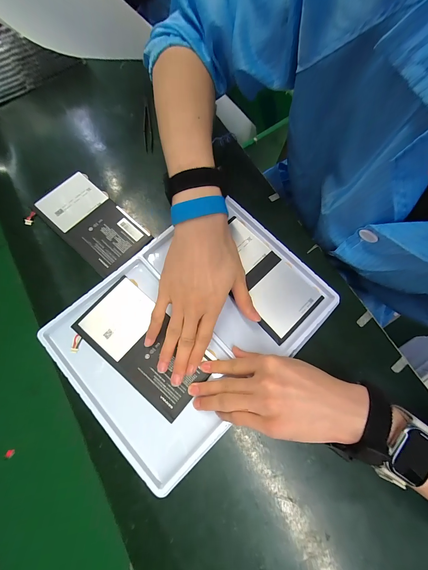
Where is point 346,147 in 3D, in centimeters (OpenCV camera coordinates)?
(14.4, -14.9, 24.9)

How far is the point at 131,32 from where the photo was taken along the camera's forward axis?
328 mm

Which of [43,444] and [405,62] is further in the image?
[43,444]

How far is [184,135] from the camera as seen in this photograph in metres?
0.237

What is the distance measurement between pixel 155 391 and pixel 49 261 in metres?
0.234

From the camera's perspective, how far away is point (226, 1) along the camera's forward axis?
20.7 cm

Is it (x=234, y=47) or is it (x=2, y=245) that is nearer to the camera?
(x=234, y=47)

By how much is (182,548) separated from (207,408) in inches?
5.51

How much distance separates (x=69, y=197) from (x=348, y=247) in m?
0.399

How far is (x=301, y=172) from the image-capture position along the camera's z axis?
311 millimetres

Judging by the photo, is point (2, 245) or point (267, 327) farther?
point (2, 245)

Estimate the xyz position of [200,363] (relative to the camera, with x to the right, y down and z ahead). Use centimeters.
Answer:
(-1.6, 9.8, 28.4)

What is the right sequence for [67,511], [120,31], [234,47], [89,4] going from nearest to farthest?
[234,47], [67,511], [89,4], [120,31]

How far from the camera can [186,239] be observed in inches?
9.08

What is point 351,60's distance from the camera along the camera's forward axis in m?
0.194

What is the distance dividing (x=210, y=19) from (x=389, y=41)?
159 millimetres

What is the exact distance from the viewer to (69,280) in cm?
31.5

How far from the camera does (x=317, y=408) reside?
20.8 centimetres

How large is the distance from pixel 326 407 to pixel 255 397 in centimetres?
6.3

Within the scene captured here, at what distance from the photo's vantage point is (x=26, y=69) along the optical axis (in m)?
0.372

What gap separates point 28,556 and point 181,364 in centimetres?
24.2

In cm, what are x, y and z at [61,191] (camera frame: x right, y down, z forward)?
(-23.1, -14.2, 34.6)

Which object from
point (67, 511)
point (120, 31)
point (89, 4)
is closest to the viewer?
point (67, 511)
